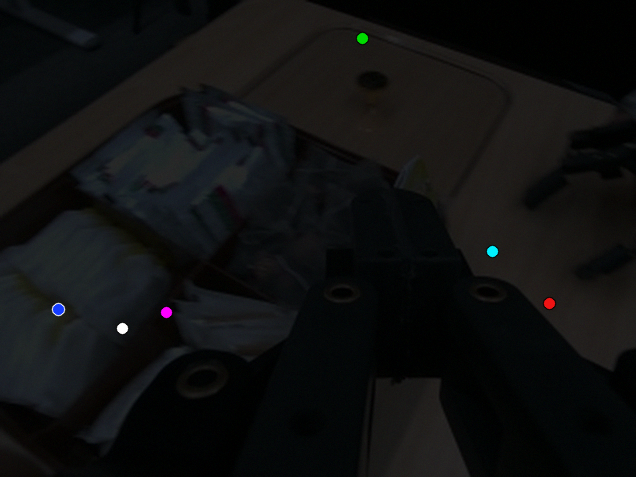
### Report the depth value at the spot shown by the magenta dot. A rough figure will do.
around 11 inches

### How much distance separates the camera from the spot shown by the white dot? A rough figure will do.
around 12 inches

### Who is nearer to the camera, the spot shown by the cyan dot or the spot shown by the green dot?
the spot shown by the cyan dot

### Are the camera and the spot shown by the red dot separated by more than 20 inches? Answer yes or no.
no

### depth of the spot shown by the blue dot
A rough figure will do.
around 12 inches

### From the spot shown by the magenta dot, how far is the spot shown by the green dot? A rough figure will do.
around 16 inches

